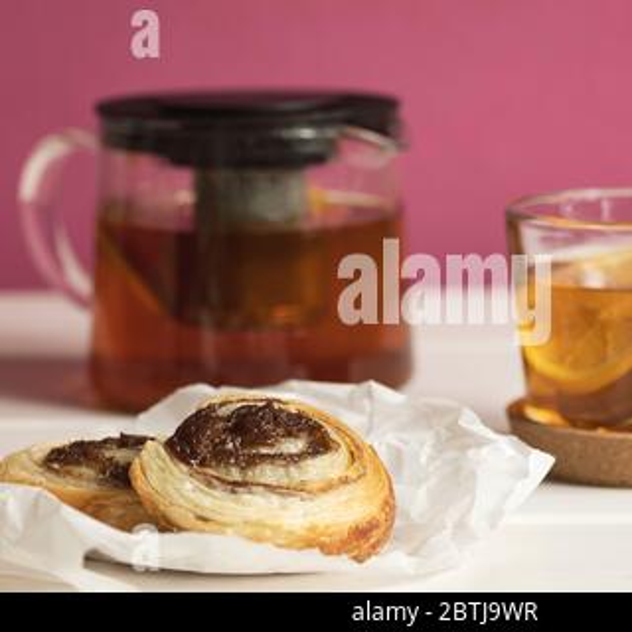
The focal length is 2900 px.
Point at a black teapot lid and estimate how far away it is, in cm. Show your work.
Location: (243, 127)
Edge pixels: (101, 127), (397, 123)
Size in pixels = sqrt((397 - 101)^2 + (127 - 123)^2) = 296 px
Physical size: about 11.2 cm
Distance = focal length * physical size / size in pixels = 2900 * 11.2 / 296 = 109.7 cm
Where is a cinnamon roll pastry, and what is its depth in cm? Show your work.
Location: (269, 478)
Edge pixels: (139, 455), (394, 500)
Size in pixels = sqrt((394 - 139)^2 + (500 - 455)^2) = 259 px
Physical size: about 8.1 cm
Distance = focal length * physical size / size in pixels = 2900 * 8.1 / 259 = 90.7 cm
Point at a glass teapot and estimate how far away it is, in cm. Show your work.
Location: (226, 237)
Edge pixels: (36, 261), (399, 218)
Size in pixels = sqrt((399 - 36)^2 + (261 - 218)^2) = 366 px
Physical size: about 14.0 cm
Distance = focal length * physical size / size in pixels = 2900 * 14.0 / 366 = 110.9 cm
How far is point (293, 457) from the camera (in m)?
0.909
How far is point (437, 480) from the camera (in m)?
0.961
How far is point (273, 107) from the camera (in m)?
1.088
